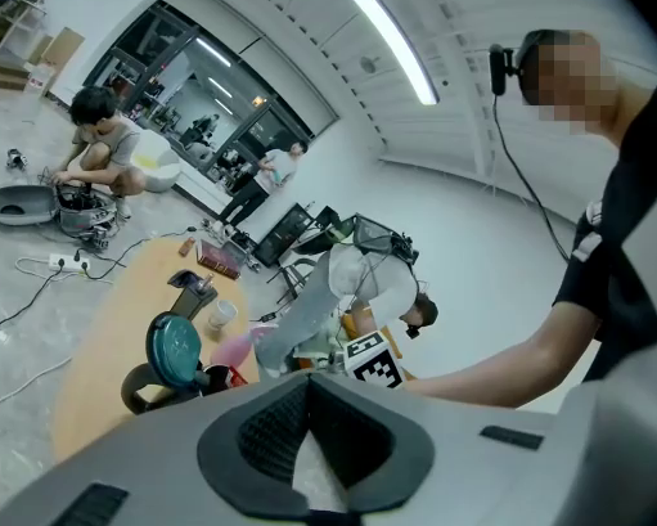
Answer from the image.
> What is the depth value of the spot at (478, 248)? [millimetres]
About 1692 millimetres.
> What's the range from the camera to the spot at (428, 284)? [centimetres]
About 183.5 centimetres.
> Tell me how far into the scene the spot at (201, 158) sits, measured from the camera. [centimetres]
About 255.6 centimetres.
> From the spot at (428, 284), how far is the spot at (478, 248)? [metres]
About 0.622 metres.
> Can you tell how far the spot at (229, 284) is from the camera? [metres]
About 0.850 metres.
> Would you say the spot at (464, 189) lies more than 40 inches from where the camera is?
Yes.
